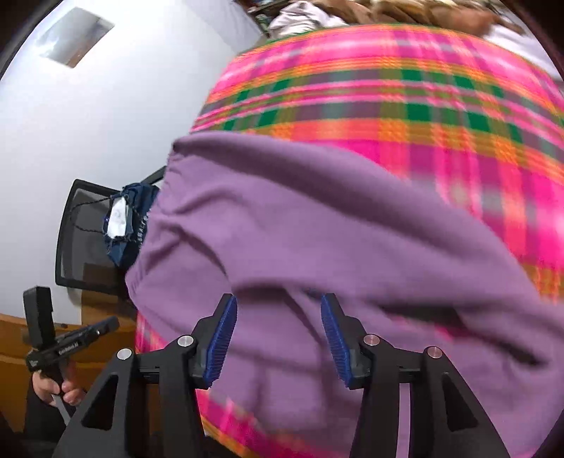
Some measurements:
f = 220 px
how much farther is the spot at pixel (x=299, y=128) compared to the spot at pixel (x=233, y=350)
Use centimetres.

3.8

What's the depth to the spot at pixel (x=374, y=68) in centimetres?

20.4

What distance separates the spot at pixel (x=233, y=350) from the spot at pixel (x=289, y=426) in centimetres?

10.1

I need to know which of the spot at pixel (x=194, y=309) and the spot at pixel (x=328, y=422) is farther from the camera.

spot at pixel (x=194, y=309)

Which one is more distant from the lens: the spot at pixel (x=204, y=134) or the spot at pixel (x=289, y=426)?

spot at pixel (x=204, y=134)

